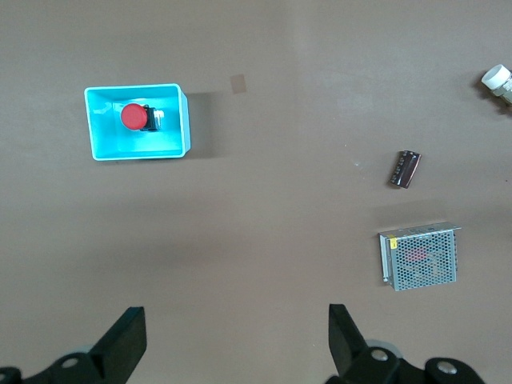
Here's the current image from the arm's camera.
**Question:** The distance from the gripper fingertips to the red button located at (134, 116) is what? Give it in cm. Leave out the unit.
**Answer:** 38.1

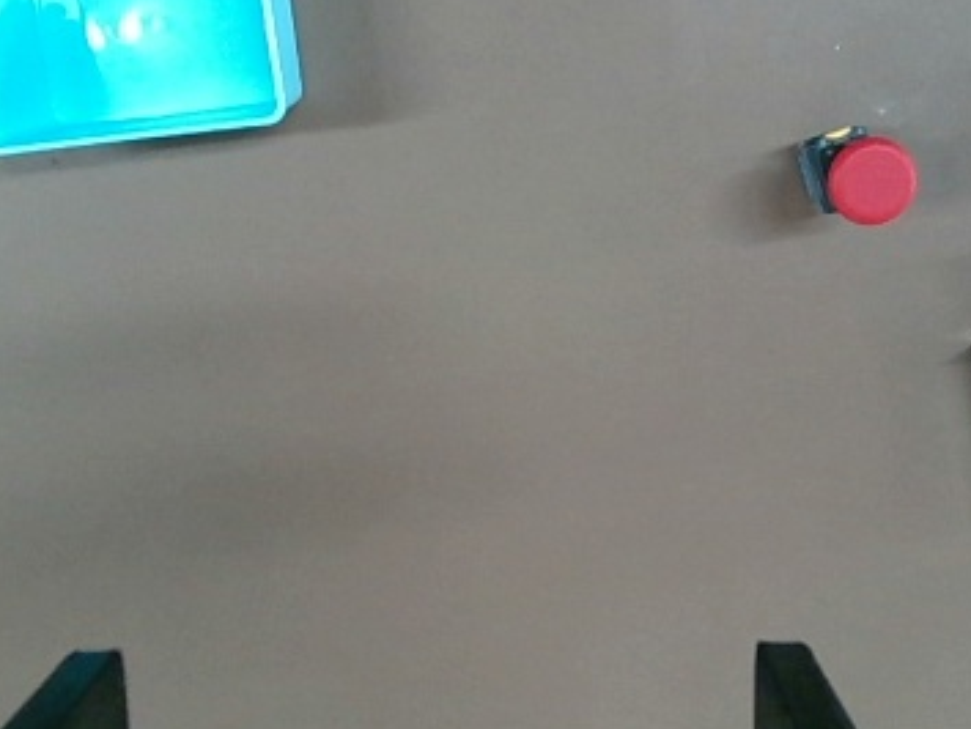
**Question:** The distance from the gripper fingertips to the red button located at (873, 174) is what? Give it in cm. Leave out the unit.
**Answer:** 35.9

